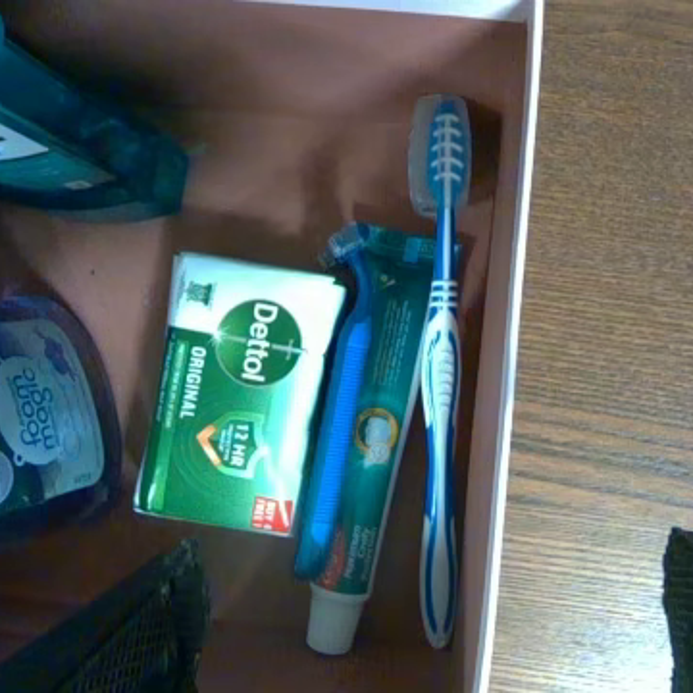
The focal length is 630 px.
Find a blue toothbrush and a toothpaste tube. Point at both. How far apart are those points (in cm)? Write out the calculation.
Blue toothbrush: at (441, 114), depth ≈ 18.8 cm
Toothpaste tube: at (399, 253), depth ≈ 20.7 cm
Offset in the image plane ≈ 4.1 cm
Depth offset = 20.7 - 18.8 = 1.9 cm
Straight-line distance = √(offset in the image plane² + depth offset²) = √(4.1² + 1.9²) = 4.5 cm
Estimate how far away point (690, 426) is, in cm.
22.6
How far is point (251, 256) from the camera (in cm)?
23.2
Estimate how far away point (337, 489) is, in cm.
20.6
